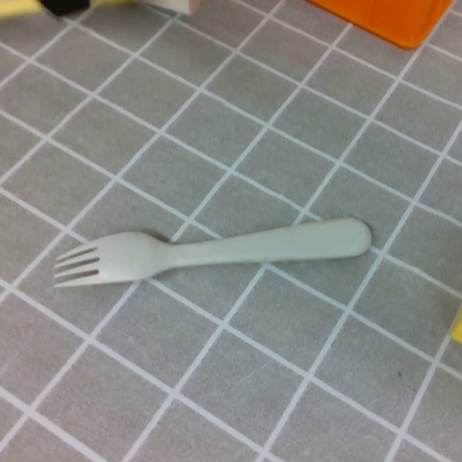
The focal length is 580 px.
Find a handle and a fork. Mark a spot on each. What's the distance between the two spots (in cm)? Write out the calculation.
Handle: pixel (342, 238), depth ≈ 29.7 cm
Fork: pixel (123, 257), depth ≈ 27.6 cm
Gap in the image plane ≈ 10.5 cm
Depth gap = 29.7 - 27.6 = 2.1 cm
Total distance = sqrt(gap in the image plane^2 + depth gap^2) = sqrt(10.5^2 + 2.1^2) = 10.7 cm
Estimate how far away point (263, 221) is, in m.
0.31
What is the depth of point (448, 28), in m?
0.39
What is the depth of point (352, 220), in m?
0.30
